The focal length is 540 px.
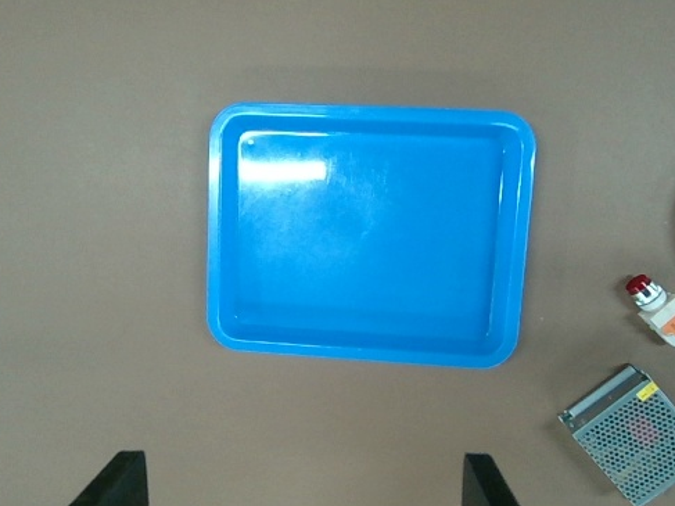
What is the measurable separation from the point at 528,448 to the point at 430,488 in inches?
4.77

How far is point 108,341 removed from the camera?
62.6cm

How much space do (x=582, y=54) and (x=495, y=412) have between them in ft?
1.278

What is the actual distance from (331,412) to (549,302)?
271 millimetres

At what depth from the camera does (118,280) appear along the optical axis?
0.618m

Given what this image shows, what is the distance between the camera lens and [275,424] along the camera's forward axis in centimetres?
61.7

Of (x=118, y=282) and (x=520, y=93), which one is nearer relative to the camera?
(x=520, y=93)

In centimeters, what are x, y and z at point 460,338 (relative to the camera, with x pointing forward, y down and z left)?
(58.7, 9.5, -13.6)

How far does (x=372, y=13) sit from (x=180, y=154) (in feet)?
0.831

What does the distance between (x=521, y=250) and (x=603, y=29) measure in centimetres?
23.7

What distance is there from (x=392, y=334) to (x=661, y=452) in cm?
30.4

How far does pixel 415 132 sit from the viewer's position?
0.565 meters

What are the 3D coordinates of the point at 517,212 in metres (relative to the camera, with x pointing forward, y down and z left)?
(0.546, -0.040, -0.183)

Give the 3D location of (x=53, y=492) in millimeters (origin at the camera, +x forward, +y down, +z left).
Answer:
(650, 299, 354)

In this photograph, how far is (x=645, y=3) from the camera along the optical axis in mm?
544

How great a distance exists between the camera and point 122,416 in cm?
63.2

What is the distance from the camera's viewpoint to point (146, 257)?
612 millimetres

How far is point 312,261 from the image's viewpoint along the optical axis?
0.596 metres

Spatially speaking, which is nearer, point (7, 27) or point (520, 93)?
point (520, 93)

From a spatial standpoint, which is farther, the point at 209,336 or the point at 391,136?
the point at 209,336

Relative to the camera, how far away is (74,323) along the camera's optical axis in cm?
62.7
